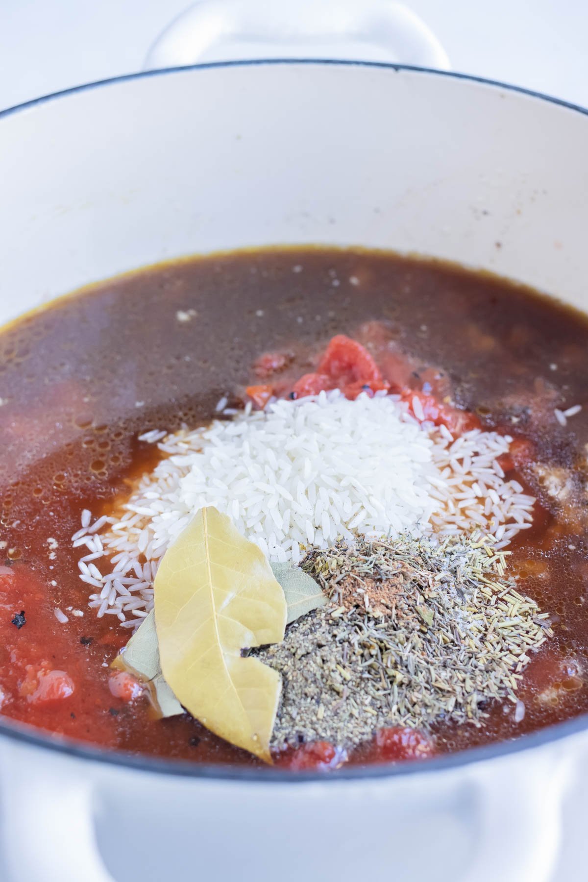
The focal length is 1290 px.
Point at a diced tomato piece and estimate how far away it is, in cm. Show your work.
Position in the image: (442, 413)
Edge pixels: (402, 394), (478, 428)
Apparent size = sqrt((478 - 402)**2 + (428 - 394)**2) = 83 px
Actual size ~ 2.6 cm
Depth = focal length * actual size / apparent size = 1290 * 2.6 / 83 = 40.4 cm
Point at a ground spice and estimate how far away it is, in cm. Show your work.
Position in the image: (404, 639)
Edge pixels: (282, 690), (526, 597)
Apparent size = sqrt((526 - 282)**2 + (690 - 597)**2) = 261 px
Actual size ~ 6.7 cm
Depth = focal length * actual size / apparent size = 1290 * 6.7 / 261 = 33.1 cm
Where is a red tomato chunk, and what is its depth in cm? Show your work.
Position in the image: (343, 370)
Edge pixels: (294, 383), (376, 364)
Apparent size = sqrt((376 - 294)**2 + (383 - 364)**2) = 84 px
Actual size ~ 2.7 cm
Depth = focal length * actual size / apparent size = 1290 * 2.7 / 84 = 41.5 cm
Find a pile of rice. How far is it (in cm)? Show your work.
Position in the image: (302, 489)
Edge pixels: (73, 539), (507, 451)
Apparent size = sqrt((507 - 73)**2 + (539 - 451)**2) = 443 px
Actual size ~ 12.8 cm
Depth = focal length * actual size / apparent size = 1290 * 12.8 / 443 = 37.3 cm
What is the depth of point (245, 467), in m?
0.38
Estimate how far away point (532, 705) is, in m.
0.33
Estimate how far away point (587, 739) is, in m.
0.27
